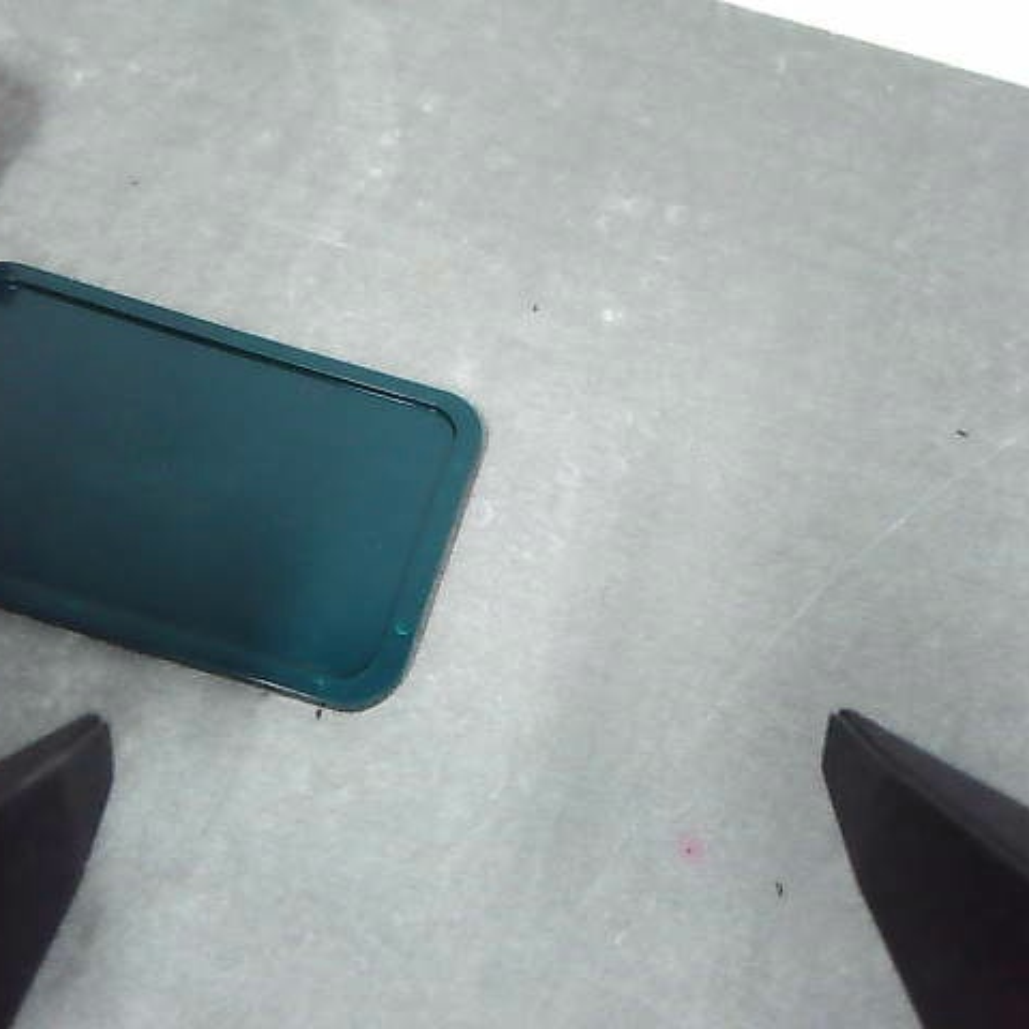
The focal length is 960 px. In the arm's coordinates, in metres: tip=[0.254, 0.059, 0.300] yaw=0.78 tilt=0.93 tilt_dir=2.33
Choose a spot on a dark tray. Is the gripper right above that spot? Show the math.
Dark tray: pixel (110, 466)
Where the gripper would land: (438, 989)
Offset right in the picture ≈ -0.154 m
Offset up in the picture ≈ 0.208 m
Picture right, in the arm's axes = (cos(yaw), sin(yaw)) = (cos(0.78), sin(0.78)) = (0.711, 0.703)
Picture up, in the arm's axes = (-sin(yaw), cos(yaw)) = (-0.703, 0.711)
Move = offset right × picture right + offset up × picture up = -0.154 × (0.711, 0.703) + 0.208 × (-0.703, 0.711) = (-0.256, 0.040) m
New position = tip + move = (0.254, 0.059) + (-0.256, 0.040) = (-0.002, 0.099) m
Distance to move = √((-0.256)² + 0.040²) = 0.259 m
Lined up (within 0.02 m)? 0.259 ≥ 0.02, so no
